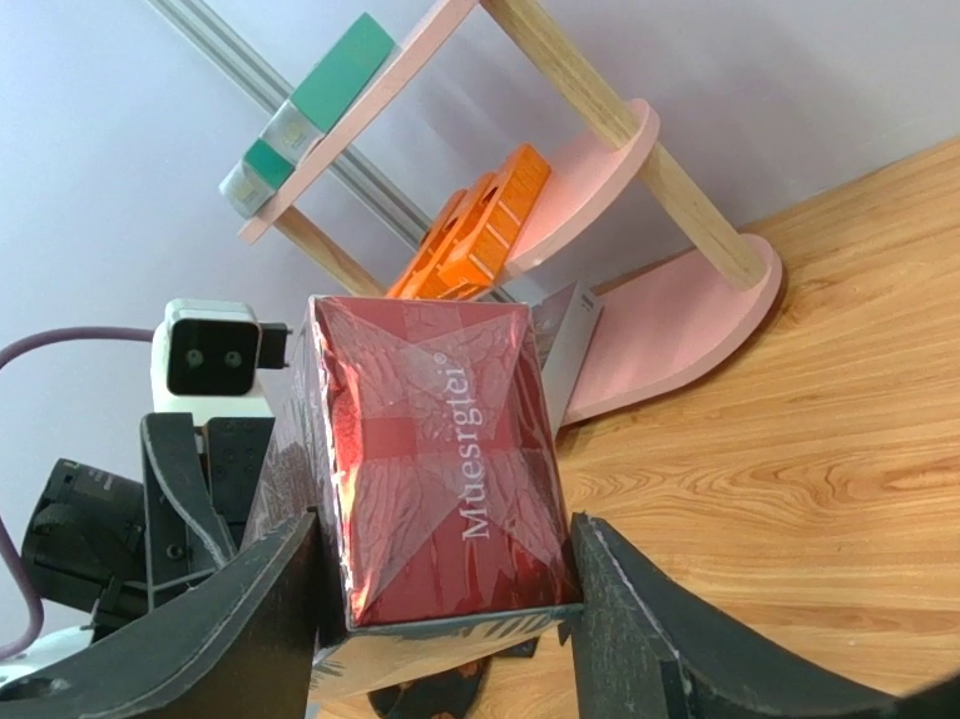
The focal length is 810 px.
Fingertips: closer than 0.01 m to the long dark red toothpaste carton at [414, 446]?
no
